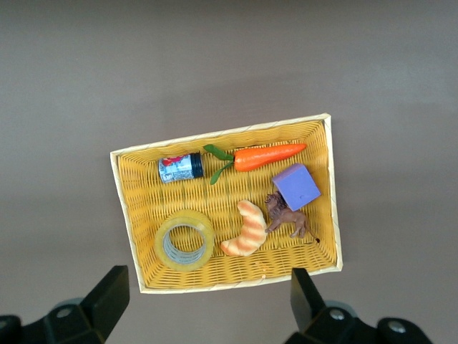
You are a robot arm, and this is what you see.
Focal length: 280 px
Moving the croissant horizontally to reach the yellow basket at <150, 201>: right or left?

left

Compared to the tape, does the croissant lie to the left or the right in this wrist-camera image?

right

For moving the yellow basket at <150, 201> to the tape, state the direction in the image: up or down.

down

